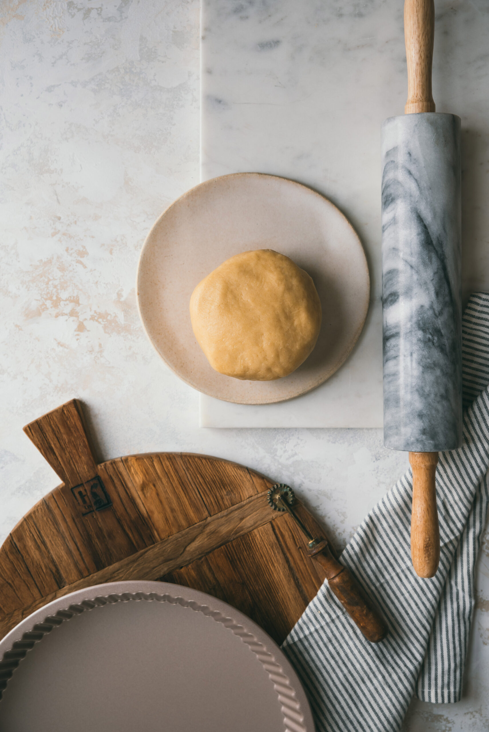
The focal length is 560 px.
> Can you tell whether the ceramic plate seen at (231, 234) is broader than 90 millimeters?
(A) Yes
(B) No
A
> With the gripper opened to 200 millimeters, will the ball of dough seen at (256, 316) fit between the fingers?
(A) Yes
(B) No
A
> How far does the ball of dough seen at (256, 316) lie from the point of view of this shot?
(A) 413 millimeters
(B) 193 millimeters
A
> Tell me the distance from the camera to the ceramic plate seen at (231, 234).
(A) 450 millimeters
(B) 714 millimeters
A
